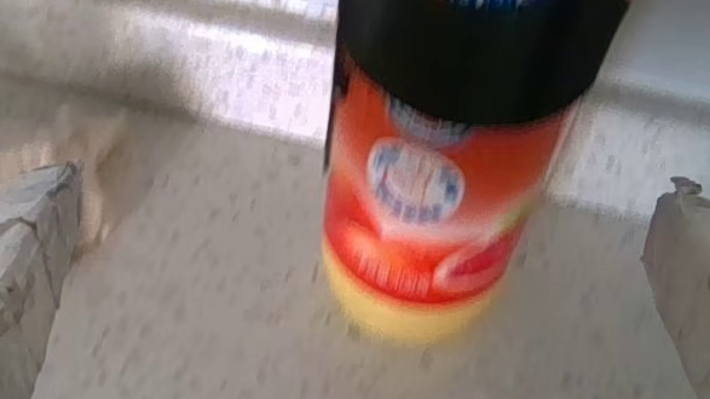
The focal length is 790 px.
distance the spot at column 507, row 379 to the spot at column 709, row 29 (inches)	5
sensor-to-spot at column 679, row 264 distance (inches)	5
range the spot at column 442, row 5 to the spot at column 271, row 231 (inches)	5
